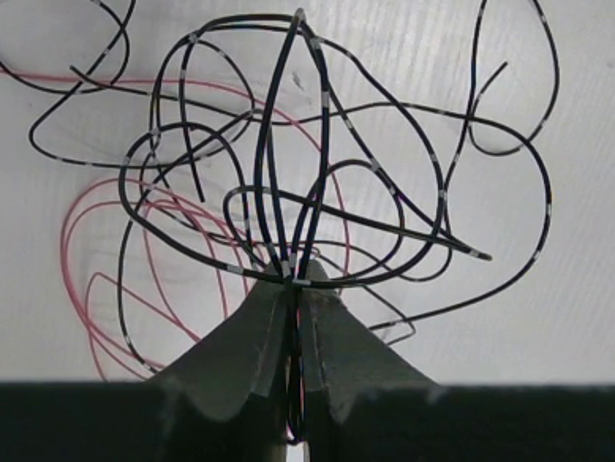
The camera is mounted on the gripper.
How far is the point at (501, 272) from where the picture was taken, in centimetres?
Approximately 29.8 cm.
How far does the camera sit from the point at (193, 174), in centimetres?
Estimated at 25.7 cm.
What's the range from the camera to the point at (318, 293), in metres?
Maybe 0.118 m.
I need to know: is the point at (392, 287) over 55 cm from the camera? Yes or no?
no
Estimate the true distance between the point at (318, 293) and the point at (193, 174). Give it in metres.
About 0.152 m apart.
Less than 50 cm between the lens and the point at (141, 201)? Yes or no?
yes
